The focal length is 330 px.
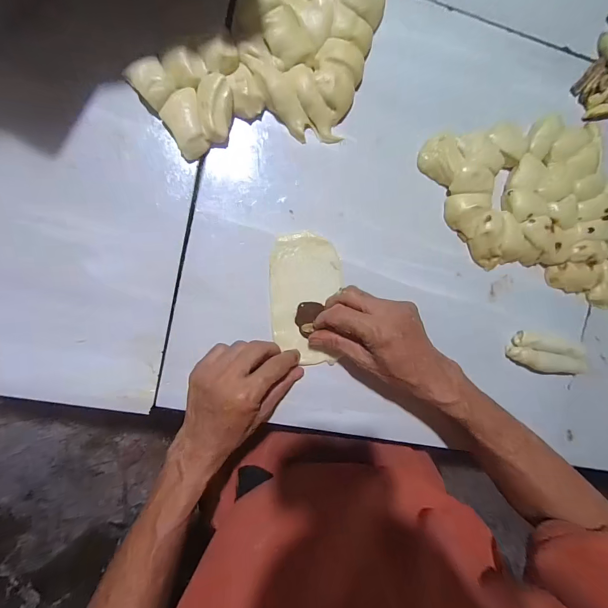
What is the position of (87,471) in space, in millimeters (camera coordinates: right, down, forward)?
(-493, 381, 753)

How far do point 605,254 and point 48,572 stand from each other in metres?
0.890

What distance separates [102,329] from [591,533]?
19.02 inches

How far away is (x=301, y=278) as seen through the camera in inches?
14.32

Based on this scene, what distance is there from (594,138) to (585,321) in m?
0.221

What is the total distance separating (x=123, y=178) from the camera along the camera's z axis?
1.084 feet

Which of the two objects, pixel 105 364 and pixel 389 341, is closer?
pixel 389 341

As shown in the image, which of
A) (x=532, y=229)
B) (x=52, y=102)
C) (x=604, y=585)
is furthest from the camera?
(x=532, y=229)

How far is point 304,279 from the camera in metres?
0.365

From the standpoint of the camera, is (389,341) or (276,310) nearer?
(389,341)

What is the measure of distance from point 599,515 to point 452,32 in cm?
51.2

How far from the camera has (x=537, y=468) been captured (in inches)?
12.17

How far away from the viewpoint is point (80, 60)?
349 millimetres

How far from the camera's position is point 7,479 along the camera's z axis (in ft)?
2.172

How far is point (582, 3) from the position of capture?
393 millimetres

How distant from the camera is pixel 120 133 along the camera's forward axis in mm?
326

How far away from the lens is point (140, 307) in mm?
339

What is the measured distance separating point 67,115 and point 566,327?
62.1 cm

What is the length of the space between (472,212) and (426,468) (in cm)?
32.3

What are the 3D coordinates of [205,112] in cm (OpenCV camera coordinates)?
(-9.5, -18.5, 32.0)

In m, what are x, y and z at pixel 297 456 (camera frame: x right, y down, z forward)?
(-0.008, 0.185, 0.401)

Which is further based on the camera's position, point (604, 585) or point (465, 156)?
point (465, 156)

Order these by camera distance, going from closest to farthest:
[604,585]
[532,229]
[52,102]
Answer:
[604,585] < [52,102] < [532,229]
